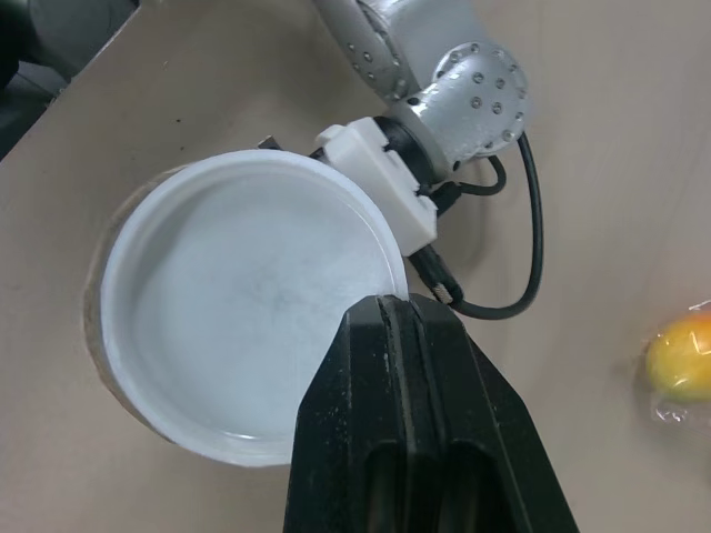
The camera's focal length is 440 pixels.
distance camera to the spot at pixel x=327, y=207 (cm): 10.0
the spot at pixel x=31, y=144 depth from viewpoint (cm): 22.4
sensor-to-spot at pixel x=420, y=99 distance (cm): 18.7
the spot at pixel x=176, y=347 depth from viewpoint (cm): 9.8
